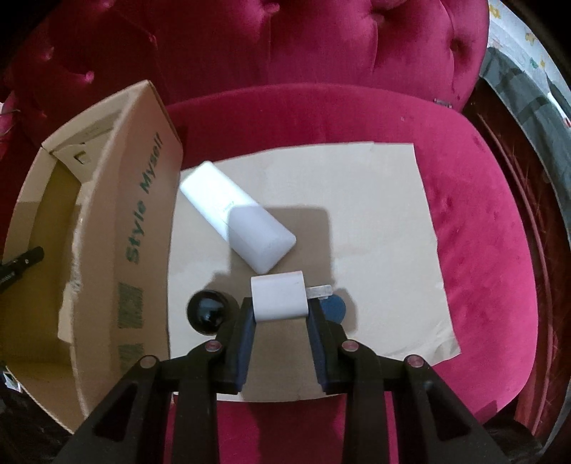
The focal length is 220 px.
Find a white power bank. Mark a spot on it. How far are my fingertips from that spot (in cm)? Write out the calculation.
Where the fingertips would meet: at (283, 307), depth ≈ 12.9 cm
White power bank: at (252, 232), depth ≈ 18.7 cm
Ahead = object depth - fingertip depth = 18.7 - 12.9 = 5.8 cm
Right of the fingertips ≈ -2.6 cm
Down from the fingertips ≈ -4.9 cm
Straight-line distance = √(ahead² + right² + down²) = √(5.8² + (-2.6)² + (-4.9)²) = 8.0 cm
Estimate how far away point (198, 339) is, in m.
0.177
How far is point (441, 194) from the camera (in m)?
0.217
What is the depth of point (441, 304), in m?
0.180
